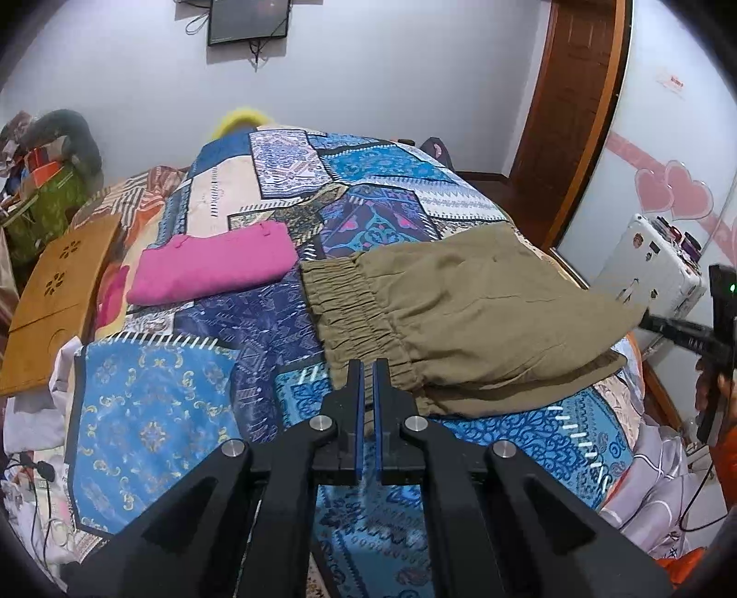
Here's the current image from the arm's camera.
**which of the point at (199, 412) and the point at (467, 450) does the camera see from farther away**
The point at (199, 412).

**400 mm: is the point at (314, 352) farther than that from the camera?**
No.

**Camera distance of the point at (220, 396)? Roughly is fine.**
~229 mm.

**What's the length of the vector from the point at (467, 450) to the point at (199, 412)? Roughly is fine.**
~238 mm.

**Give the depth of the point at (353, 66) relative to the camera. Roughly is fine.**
~1190 mm.

